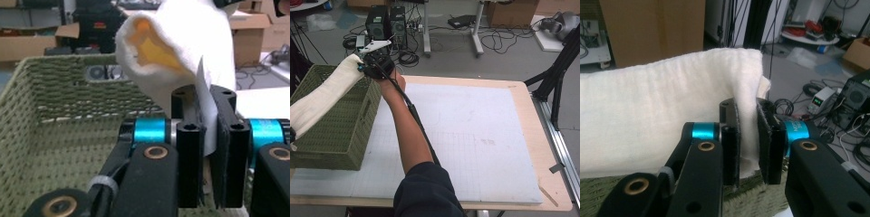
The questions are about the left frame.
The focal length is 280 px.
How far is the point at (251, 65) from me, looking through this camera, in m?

Around 2.690 m.

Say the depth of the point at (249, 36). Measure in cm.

Approximately 252.4 cm.

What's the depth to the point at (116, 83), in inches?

Roughly 19.1 in from the viewpoint.

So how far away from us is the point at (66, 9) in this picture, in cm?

Somewhere near 301.1 cm.

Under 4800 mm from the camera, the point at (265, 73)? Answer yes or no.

yes

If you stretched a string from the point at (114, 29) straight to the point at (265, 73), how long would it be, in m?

Close to 1.559 m.

